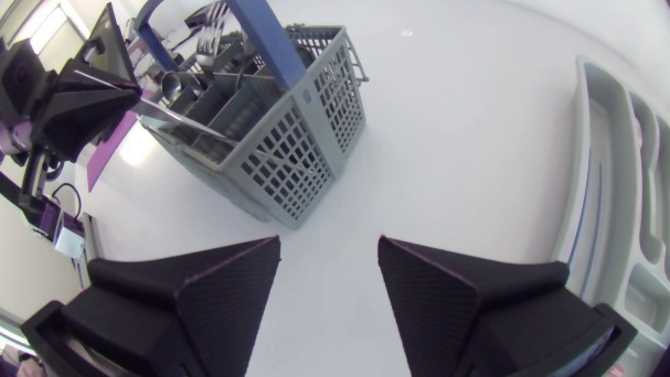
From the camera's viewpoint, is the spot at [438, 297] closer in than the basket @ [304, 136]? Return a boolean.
True

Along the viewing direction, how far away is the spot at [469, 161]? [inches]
About 8.5 inches from the camera.

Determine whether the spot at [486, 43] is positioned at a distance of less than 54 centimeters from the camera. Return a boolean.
True

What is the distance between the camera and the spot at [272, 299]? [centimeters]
The depth is 20.6 centimeters.

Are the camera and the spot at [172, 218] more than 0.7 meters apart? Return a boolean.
False

